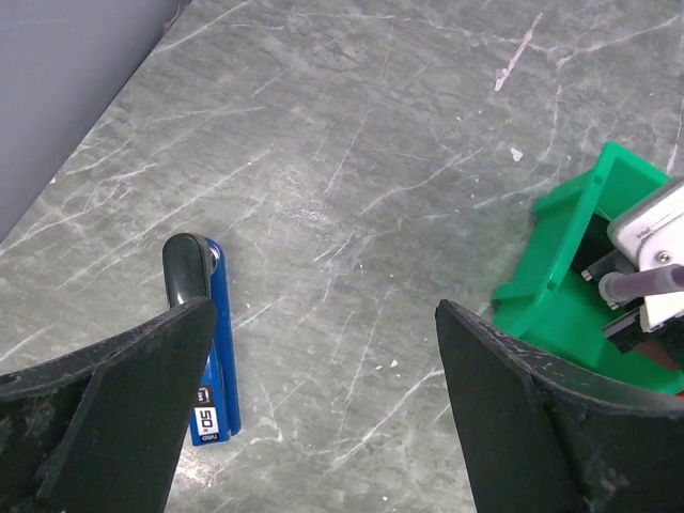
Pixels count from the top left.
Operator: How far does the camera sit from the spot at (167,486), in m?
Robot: 0.114 metres
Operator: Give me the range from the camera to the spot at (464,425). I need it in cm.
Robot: 11.7 centimetres
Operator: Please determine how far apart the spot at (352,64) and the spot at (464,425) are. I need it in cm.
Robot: 34.7 centimetres
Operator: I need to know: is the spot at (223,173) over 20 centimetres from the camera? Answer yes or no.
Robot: yes
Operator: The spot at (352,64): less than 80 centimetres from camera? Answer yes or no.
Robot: yes
